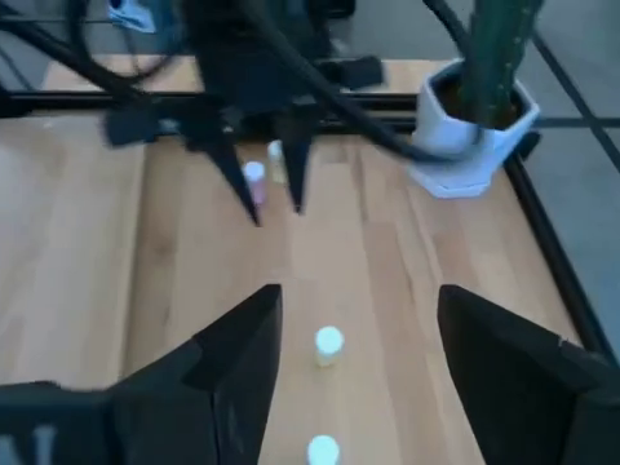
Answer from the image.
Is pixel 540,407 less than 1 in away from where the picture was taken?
No.
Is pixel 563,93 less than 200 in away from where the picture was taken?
Yes.
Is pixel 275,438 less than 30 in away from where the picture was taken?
Yes.
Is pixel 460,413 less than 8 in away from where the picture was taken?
No.
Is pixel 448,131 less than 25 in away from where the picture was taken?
Yes.
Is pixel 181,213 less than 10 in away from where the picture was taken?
No.
